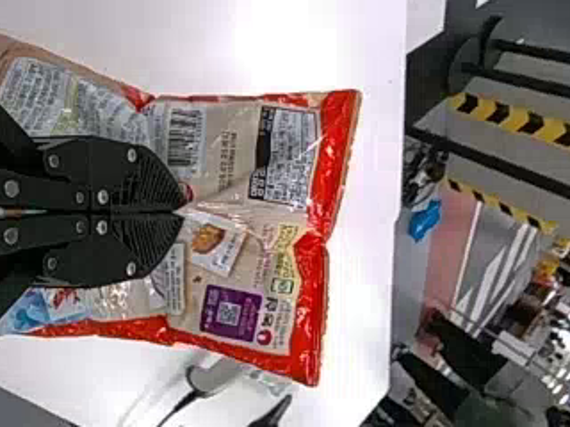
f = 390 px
Prompt: Distance between the spot at pixel (107, 351) and the spot at pixel (417, 177) please
In metres, please.
Response: approx 2.29 m

Prompt: Depth estimate for the spot at pixel (471, 80), please. In metres, please.
Response: 2.34 m from the camera.

Prompt: Of the spot at pixel (389, 22) and the spot at pixel (444, 196), which lies nearer to the camera?
Response: Looks like the spot at pixel (389, 22).

Prompt: How far off is the spot at pixel (107, 351) from whoever took this picture? In metres, please.
Response: Depth: 0.42 m.

Prompt: Give me the depth of the spot at pixel (417, 177). In metres, please.
Response: Roughly 2.43 m.

